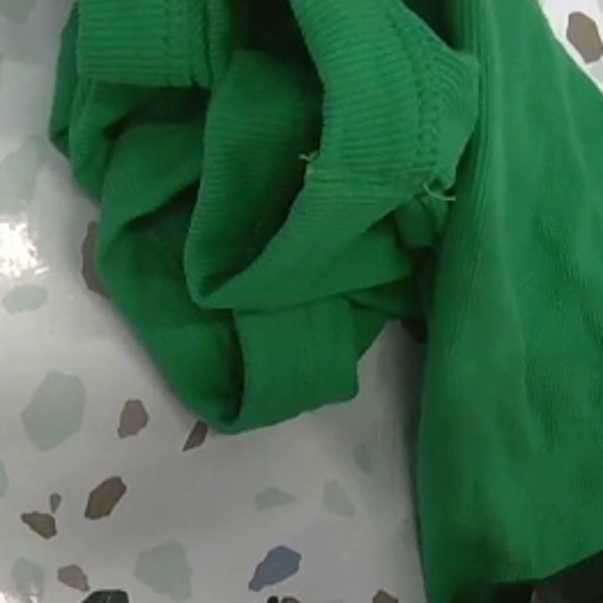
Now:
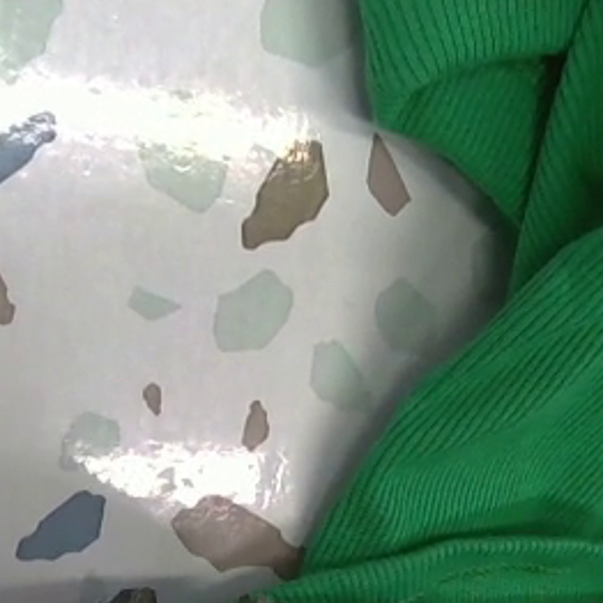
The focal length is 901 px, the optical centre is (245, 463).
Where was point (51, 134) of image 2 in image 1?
out of view
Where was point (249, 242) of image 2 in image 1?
out of view
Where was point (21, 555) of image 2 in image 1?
out of view
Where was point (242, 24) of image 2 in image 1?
out of view
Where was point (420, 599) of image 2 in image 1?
out of view
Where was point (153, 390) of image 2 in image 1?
out of view
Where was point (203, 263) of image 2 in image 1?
out of view
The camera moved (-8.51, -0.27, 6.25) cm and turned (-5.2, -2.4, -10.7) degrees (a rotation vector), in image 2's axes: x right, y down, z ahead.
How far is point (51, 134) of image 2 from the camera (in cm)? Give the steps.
In image 1: out of view, so can't triangulate
Depth ≈ 12.8 cm
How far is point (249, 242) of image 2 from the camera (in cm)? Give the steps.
In image 1: out of view, so can't triangulate
Depth ≈ 14.7 cm
